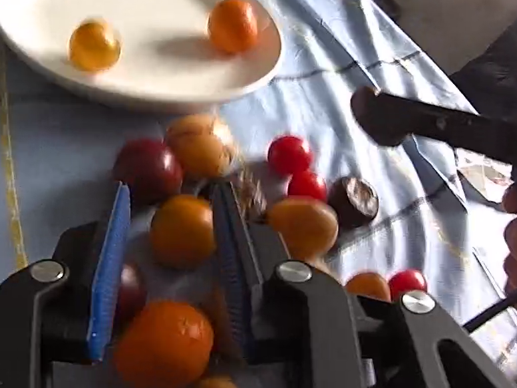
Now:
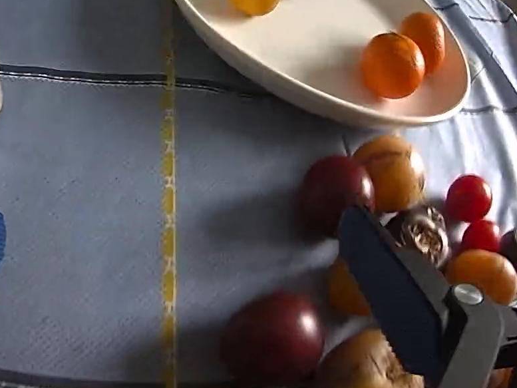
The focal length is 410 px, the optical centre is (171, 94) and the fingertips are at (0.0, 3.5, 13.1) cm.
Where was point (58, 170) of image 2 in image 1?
out of view
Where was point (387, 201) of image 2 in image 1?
[196, 172]
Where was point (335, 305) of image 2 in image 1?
[164, 265]
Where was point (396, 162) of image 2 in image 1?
[197, 138]
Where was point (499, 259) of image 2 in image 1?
[316, 204]
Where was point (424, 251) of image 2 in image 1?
[236, 206]
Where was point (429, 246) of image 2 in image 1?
[241, 202]
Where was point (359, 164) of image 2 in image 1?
[165, 143]
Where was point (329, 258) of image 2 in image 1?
[148, 224]
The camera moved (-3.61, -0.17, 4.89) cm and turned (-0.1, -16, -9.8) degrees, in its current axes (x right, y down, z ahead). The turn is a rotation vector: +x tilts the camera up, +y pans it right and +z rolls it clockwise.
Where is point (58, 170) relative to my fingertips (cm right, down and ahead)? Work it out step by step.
Match in image 1: out of view, so can't triangulate
Depth: about 18.9 cm
Right of the camera: about -5.4 cm
Down from the camera: about 3.6 cm
From the fingertips = (right, down, depth) - fingertips = (-5.4, 3.6, 18.9) - (0.0, 3.5, 13.1) = (-5.4, 0.1, 5.8) cm
Would the fingertips close on that exact spot? no
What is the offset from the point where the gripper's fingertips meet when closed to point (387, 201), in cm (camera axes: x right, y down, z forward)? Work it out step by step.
Match in image 1: (196, 172)
Lens distortion: too large to triangulate
Depth: about 18.4 cm
Right of the camera: about 11.1 cm
Down from the camera: about 5.5 cm
From the fingertips = (right, down, depth) - fingertips = (11.1, 5.5, 18.4) - (0.0, 3.5, 13.1) = (11.1, 2.0, 5.3) cm
Would the fingertips close on that exact spot? no
